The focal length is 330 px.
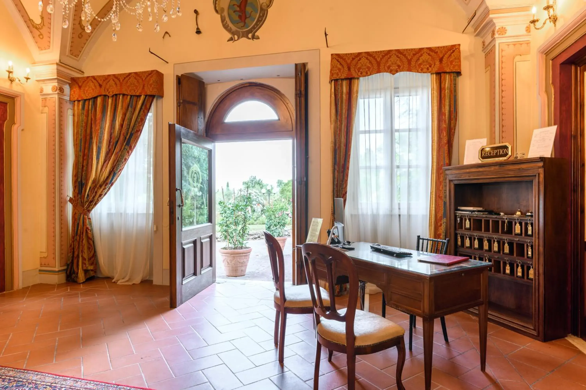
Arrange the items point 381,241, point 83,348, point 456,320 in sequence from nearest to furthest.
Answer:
point 83,348 < point 456,320 < point 381,241

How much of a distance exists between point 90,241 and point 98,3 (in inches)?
139

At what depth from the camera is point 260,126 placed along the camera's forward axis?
5059 millimetres

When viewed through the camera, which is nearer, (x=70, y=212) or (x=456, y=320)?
(x=456, y=320)

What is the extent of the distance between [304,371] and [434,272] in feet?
3.87

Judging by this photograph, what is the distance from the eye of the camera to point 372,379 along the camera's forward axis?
2305mm

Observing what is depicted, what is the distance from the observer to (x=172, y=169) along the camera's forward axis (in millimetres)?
3855

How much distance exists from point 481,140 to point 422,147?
2.22ft

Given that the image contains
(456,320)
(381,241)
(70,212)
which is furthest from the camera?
(70,212)

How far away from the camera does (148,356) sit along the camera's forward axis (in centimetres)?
265

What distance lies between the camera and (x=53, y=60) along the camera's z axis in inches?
188

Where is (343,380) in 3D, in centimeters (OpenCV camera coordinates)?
(35, 128, 228)

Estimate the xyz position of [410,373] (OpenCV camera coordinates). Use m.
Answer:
(0.84, 1.29, 2.38)

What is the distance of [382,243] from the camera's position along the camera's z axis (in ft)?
13.9

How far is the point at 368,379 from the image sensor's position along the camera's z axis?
2309 millimetres

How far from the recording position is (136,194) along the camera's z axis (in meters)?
4.89

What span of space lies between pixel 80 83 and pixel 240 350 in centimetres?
468

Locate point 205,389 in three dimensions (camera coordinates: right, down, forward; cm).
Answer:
(-58, 130, 220)

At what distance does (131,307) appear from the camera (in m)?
3.82

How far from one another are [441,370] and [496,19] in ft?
11.7

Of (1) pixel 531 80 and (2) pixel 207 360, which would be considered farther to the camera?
(1) pixel 531 80

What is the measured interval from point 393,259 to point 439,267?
356mm

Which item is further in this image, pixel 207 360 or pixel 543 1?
pixel 543 1
